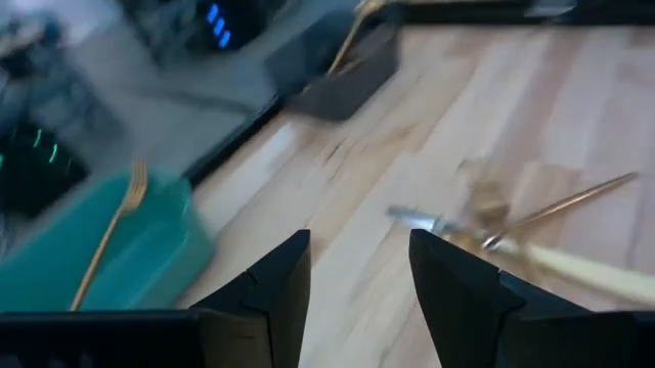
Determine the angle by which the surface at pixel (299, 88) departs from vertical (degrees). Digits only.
0
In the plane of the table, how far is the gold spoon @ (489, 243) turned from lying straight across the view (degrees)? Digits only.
19
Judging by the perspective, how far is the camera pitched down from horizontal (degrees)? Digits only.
43
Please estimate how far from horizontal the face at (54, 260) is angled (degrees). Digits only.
79
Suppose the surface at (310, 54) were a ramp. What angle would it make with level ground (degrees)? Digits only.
82
